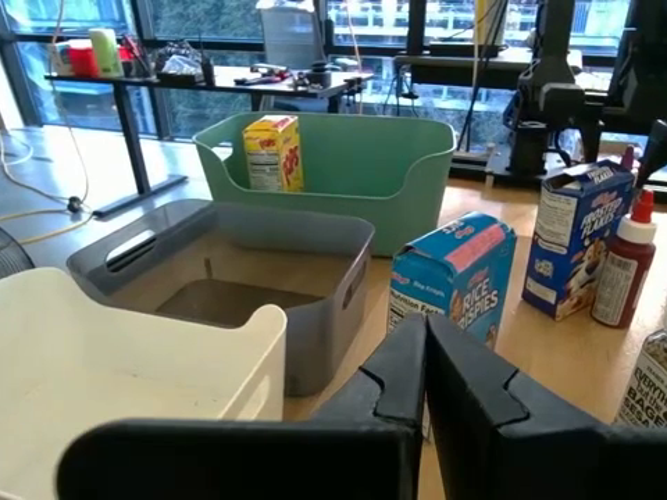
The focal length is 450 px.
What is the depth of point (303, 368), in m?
0.31
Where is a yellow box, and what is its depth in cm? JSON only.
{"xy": [271, 139], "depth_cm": 48.2}
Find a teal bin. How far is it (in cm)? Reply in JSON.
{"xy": [377, 159], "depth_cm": 59.3}
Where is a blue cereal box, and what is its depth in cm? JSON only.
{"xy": [587, 193], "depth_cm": 34.7}
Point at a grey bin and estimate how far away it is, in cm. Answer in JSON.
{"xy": [210, 259], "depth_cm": 44.1}
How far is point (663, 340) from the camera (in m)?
0.23
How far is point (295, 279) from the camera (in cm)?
43.6
